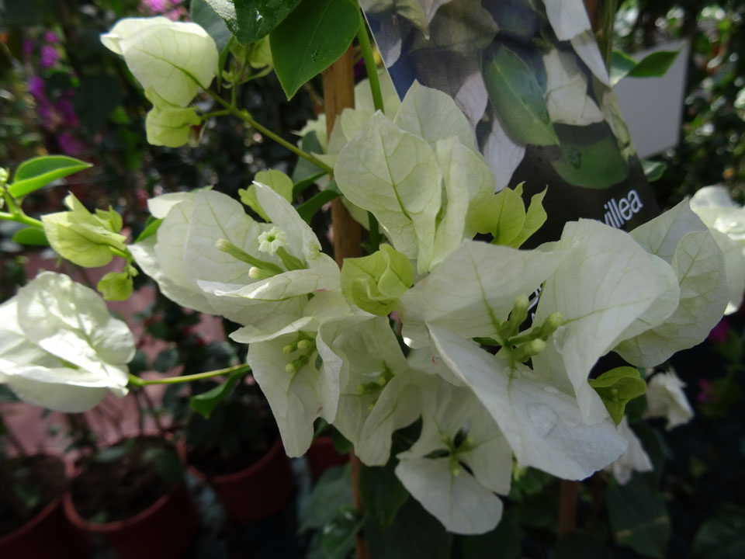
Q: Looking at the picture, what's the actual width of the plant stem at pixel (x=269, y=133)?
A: Approximately 0.2 cm.
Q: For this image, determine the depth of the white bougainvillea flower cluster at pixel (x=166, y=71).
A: Approximately 16.8 cm.
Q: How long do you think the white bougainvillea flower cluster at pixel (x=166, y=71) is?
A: Approximately 3.6 cm.
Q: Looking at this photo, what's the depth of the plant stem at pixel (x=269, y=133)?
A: Approximately 17.9 cm.
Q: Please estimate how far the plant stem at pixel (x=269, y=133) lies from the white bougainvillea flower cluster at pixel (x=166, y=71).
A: Approximately 3.2 cm.
